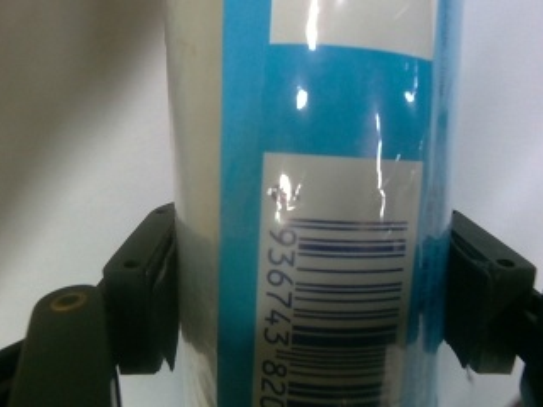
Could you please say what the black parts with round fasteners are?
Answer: They appear to be the fingers of a gripper.
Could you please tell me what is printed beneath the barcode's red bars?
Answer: The barcode's bars are actually dark blue rather than red, and digits are printed alongside them.
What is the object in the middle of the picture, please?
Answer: It is a cylindrical item that looks like a bottle or tube, with a printed label around it.
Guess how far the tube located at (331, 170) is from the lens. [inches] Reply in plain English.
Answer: The image puts the tube located at (331, 170) at a depth of 2in.
